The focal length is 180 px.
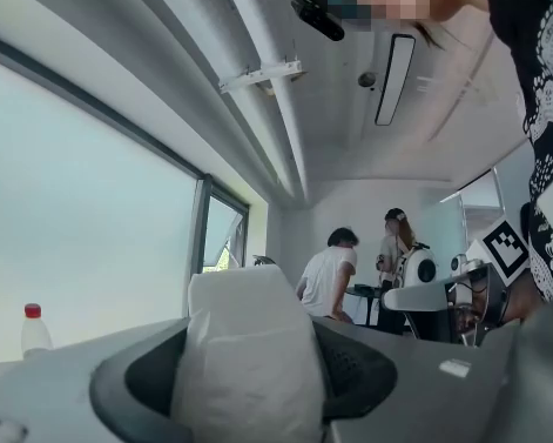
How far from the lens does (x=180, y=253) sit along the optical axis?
1.194 meters

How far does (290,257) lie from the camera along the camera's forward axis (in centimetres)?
294.5

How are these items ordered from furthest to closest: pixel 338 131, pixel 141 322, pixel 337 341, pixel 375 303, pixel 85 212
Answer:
1. pixel 338 131
2. pixel 375 303
3. pixel 141 322
4. pixel 85 212
5. pixel 337 341

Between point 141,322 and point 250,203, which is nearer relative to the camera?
point 141,322

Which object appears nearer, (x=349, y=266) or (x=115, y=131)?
(x=115, y=131)

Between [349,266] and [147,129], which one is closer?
[147,129]

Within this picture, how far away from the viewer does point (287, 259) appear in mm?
2952

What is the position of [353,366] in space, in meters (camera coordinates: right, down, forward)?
(0.038, 0.065, 0.065)

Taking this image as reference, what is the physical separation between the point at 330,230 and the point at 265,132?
6.869 feet

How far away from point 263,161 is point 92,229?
4.828 feet

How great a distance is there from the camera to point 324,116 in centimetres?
261.1

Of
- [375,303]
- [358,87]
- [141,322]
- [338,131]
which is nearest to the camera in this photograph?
[141,322]

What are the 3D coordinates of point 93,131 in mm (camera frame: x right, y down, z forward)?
(-868, -473, 542)

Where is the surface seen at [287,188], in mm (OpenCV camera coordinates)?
(137, -417, 2251)

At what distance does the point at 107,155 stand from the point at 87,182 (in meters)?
0.186

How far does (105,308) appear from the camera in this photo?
1.914 feet

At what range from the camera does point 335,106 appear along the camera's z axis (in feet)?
7.812

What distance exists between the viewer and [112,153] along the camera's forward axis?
66.5 cm

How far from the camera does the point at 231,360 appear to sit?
0.226 ft

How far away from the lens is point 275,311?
0.091 m

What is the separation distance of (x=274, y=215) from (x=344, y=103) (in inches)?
76.32

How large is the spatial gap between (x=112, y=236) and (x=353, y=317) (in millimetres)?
3156

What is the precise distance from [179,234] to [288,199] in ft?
5.804
